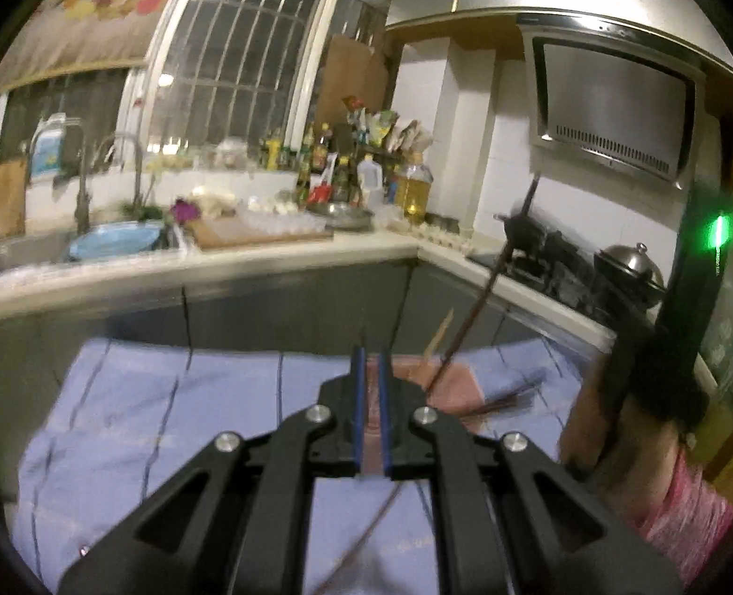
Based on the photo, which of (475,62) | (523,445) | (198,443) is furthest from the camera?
(475,62)

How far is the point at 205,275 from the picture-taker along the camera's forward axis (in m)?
0.53

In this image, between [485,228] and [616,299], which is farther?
[485,228]

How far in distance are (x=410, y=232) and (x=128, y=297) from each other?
95.8 cm

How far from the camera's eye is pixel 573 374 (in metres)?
0.58

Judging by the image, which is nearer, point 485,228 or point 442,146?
point 442,146

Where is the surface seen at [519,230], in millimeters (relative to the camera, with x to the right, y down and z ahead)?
(115, -50, 193)

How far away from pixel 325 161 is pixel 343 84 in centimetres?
43.3

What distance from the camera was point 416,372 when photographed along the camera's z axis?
356 millimetres

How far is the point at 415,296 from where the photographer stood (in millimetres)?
1036

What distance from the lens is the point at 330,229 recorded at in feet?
2.85

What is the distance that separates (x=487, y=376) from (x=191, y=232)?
79.3 cm

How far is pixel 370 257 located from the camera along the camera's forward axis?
84.8cm

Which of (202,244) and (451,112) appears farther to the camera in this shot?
(451,112)

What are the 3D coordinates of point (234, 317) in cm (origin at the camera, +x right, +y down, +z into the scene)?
(-30.5, 4.7, 62.0)

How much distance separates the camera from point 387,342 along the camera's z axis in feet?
3.66

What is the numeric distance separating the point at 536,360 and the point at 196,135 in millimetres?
1450

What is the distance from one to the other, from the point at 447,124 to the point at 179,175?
3.881 ft

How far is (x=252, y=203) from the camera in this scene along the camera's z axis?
0.87 m

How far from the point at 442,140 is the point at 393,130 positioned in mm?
243

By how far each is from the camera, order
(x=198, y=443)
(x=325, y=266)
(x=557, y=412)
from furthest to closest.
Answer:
(x=325, y=266) → (x=557, y=412) → (x=198, y=443)

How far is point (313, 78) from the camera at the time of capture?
1009 mm

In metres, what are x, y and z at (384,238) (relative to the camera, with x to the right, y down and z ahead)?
(0.061, -0.199, 0.972)
